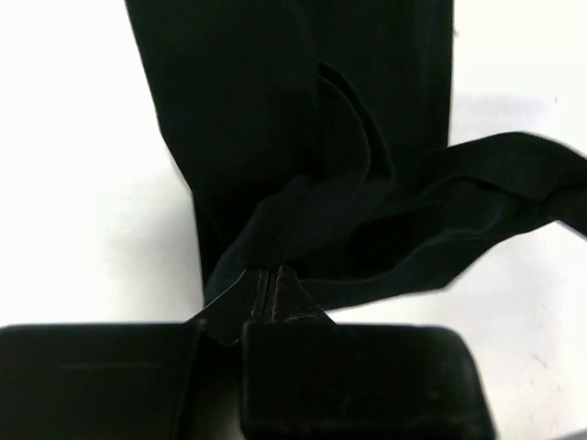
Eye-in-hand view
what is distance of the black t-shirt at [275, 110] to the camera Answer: Roughly 251mm from the viewpoint.
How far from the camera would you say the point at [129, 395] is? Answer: Estimated at 31mm.
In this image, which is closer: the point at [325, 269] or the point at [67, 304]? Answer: That would be the point at [325, 269].
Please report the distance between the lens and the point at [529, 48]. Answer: About 311mm from the camera.
